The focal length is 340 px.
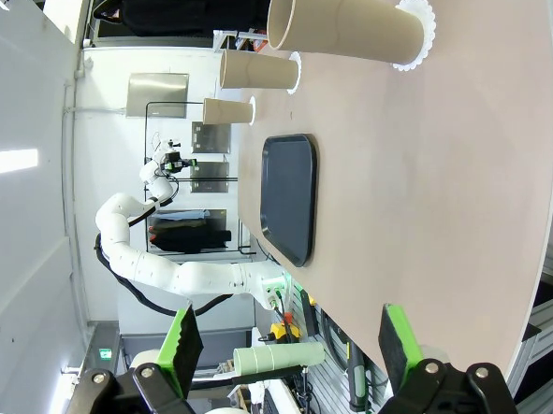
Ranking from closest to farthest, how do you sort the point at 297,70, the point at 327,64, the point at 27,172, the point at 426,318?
the point at 426,318 → the point at 327,64 → the point at 297,70 → the point at 27,172

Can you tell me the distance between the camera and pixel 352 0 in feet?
0.919

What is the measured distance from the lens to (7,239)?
2176 mm

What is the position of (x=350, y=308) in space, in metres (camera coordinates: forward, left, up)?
(0.493, -0.113, -0.155)

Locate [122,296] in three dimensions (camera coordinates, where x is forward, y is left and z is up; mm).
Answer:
(4303, 2166, -1236)

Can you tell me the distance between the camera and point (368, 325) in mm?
444

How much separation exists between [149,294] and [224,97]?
9.444 feet

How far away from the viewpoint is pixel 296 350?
885 mm

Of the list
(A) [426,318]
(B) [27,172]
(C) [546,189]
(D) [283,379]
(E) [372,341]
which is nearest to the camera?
(C) [546,189]

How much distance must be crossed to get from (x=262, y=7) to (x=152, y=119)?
246.8 centimetres

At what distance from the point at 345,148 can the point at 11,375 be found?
2984 millimetres

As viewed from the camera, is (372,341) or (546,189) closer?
(546,189)

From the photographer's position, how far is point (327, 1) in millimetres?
269

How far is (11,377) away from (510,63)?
3230 mm

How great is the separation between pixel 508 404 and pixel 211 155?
14.855 ft

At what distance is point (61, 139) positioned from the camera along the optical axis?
3445mm

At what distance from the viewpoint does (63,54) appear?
3093 millimetres

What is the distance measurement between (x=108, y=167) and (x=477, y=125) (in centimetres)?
451.3

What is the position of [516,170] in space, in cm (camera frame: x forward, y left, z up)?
(22.8, -19.5, 3.2)

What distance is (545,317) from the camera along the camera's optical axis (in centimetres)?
27.6

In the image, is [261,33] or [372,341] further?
[261,33]

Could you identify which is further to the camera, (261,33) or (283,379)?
(261,33)

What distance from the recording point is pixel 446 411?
8.7 centimetres
